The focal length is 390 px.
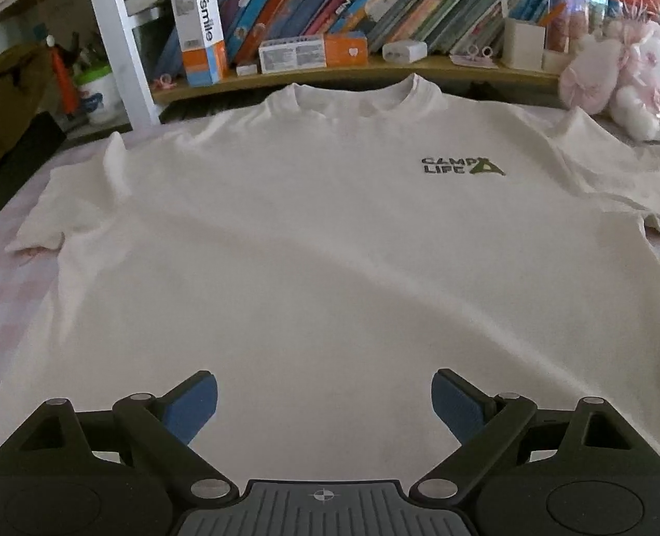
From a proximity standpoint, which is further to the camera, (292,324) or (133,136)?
(133,136)

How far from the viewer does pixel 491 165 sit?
1.085 ft

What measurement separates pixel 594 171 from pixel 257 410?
36.8 centimetres

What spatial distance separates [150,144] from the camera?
0.434m

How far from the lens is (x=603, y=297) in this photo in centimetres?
21.3

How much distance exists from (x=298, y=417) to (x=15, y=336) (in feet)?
0.816

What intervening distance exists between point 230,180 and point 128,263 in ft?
0.406

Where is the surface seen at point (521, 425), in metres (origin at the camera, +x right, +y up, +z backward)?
(0.045, -0.036, -0.077)

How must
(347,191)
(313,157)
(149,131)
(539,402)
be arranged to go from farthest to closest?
1. (149,131)
2. (313,157)
3. (347,191)
4. (539,402)

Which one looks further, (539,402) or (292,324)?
(292,324)

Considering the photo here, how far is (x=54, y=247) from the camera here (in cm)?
30.5

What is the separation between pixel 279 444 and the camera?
17.3 centimetres

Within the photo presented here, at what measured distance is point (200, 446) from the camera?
0.568ft

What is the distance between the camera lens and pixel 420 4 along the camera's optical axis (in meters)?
0.446

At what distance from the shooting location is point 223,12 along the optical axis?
45.1cm

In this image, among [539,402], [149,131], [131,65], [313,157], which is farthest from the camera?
[149,131]

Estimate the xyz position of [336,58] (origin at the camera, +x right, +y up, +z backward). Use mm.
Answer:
(9, 277, -460)

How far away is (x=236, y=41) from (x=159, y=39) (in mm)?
145

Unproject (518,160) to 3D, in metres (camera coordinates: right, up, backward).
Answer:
(0.182, 0.106, -0.336)

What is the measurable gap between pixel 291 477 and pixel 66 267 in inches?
9.72

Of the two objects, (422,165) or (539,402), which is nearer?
(539,402)

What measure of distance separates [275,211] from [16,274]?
10.66 inches

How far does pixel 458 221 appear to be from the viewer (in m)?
0.280
